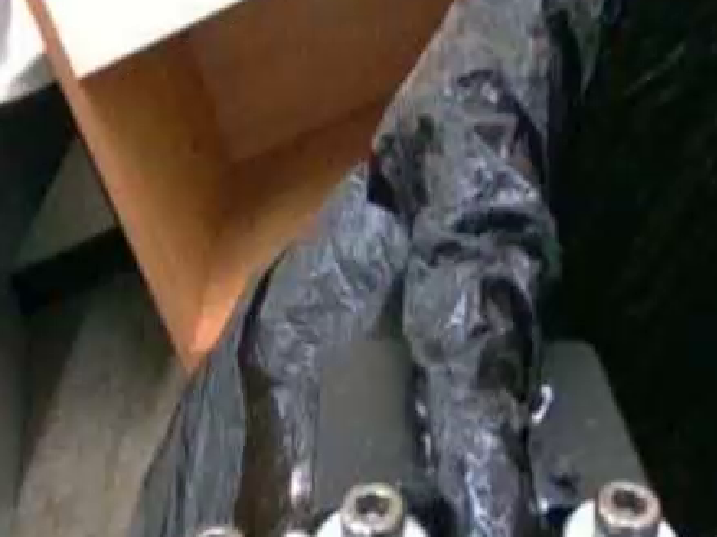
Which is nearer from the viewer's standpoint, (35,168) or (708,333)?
(708,333)

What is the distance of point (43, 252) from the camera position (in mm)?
1048

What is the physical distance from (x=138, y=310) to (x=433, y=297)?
88.9 centimetres

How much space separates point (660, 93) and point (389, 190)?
71mm

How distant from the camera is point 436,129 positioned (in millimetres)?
128

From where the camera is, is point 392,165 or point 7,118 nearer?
point 392,165

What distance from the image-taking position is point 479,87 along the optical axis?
130 mm

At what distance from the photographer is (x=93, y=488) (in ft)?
2.48

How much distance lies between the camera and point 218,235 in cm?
86.0

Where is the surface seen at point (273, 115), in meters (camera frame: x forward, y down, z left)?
(0.972, -0.138, 0.102)

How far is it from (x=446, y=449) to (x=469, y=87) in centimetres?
5.0

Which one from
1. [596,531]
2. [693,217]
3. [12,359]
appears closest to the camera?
[596,531]

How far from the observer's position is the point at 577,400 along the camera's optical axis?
0.362 ft

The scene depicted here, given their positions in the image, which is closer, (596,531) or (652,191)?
(596,531)

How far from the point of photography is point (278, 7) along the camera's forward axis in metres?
0.92

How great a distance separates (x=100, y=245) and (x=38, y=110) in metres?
0.31

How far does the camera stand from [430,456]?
0.331ft

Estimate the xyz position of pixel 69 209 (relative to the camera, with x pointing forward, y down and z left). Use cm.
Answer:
(102.1, -5.5, 36.7)

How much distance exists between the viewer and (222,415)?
0.14 m

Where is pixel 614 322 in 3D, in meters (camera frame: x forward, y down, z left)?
(0.201, 0.010, -0.065)

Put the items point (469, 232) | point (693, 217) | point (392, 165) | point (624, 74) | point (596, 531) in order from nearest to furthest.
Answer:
point (596, 531) → point (469, 232) → point (392, 165) → point (624, 74) → point (693, 217)

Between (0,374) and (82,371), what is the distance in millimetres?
90

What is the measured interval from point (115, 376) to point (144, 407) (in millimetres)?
77
